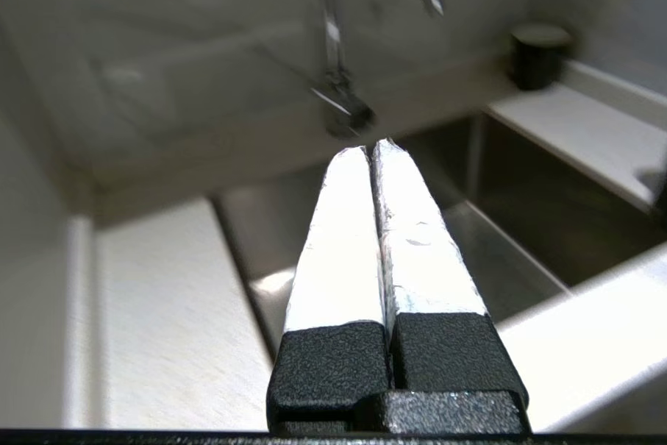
Prompt: I'm curious how wide the small black cup is. [mm]
Response: about 89 mm

Prompt: How much distance separates the camera from the small black cup (mm)?
Response: about 809 mm

